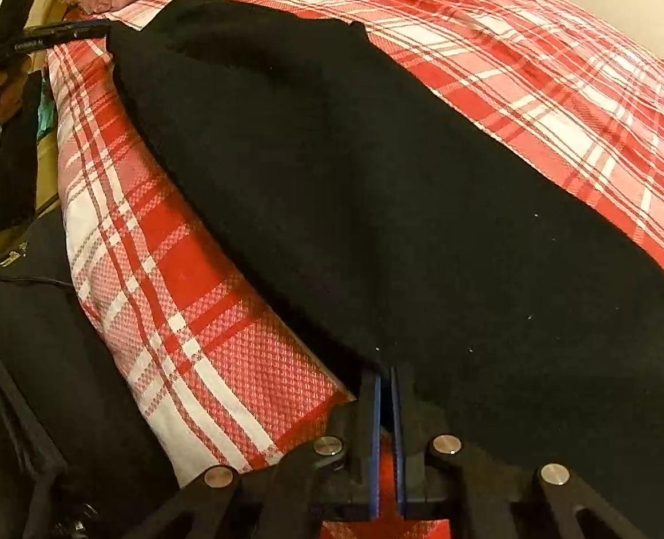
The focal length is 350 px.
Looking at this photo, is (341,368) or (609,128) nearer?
(341,368)

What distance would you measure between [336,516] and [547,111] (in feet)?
0.985

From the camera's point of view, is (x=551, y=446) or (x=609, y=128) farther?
(x=609, y=128)

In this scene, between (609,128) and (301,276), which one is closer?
(301,276)

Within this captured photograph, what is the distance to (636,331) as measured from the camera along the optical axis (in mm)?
117

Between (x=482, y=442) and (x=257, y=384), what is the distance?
3.42 inches

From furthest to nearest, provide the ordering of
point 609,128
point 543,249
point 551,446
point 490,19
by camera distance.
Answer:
point 490,19 > point 609,128 > point 543,249 > point 551,446

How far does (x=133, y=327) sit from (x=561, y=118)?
328mm

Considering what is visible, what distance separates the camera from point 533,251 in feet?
0.457

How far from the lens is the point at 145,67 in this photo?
20.9 cm

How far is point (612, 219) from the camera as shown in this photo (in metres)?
0.165

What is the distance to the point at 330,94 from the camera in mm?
178

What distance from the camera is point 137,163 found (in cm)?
19.4

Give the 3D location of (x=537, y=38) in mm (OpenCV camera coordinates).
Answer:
(264, -322, 338)

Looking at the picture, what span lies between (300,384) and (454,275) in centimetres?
7.4

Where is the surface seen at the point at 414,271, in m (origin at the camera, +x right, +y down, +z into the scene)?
(0.032, 0.001, 0.133)

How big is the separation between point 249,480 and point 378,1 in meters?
0.466

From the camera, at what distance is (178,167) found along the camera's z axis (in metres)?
0.169

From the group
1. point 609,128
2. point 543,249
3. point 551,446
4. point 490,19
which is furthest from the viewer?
point 490,19

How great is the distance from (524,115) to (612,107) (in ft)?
0.589

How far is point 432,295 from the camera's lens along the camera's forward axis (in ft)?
0.425

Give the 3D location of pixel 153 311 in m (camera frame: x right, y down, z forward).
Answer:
(-0.083, 0.018, 0.146)

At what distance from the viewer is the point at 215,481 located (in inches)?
2.55
